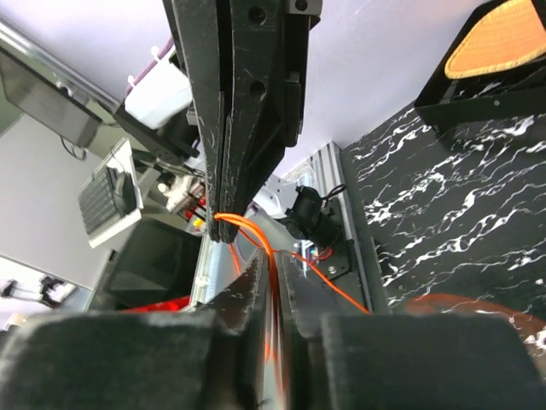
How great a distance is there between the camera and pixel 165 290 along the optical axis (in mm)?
1928

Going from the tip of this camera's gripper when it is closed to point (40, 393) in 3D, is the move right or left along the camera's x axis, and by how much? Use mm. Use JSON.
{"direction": "left", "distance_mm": 19}

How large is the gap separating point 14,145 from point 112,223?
1197 mm

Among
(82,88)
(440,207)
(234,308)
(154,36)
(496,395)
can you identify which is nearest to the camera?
(496,395)

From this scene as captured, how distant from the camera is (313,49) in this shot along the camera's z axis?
73.5cm

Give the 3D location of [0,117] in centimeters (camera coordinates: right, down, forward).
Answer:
(-132.5, -43.7, 158.6)

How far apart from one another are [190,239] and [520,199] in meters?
1.899

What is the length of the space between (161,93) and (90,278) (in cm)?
171.8

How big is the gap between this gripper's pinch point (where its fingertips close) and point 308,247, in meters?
0.605

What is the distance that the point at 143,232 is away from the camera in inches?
78.26

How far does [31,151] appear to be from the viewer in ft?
5.414

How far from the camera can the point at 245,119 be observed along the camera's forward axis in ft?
0.563

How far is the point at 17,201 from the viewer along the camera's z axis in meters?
1.594

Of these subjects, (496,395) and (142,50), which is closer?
(496,395)

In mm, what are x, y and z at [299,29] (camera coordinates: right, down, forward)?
(12, -93, 172)

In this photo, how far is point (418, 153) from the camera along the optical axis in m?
0.648

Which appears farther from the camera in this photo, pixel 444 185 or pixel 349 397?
pixel 444 185

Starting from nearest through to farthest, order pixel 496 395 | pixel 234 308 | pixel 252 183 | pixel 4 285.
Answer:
pixel 496 395 → pixel 234 308 → pixel 252 183 → pixel 4 285

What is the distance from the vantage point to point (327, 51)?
736 millimetres

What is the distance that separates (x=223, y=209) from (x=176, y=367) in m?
0.158

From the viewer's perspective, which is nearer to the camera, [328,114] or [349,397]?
[349,397]

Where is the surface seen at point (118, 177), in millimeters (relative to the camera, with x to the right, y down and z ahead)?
(-388, -77, 815)

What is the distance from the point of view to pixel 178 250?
2.043 m

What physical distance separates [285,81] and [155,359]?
18.2cm

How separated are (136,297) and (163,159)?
62.08 inches

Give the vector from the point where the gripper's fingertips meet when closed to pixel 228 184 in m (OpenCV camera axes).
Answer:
(-0.025, -0.032, 0.035)

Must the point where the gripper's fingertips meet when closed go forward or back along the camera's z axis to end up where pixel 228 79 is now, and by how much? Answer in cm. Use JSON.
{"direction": "forward", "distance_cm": 2.4}
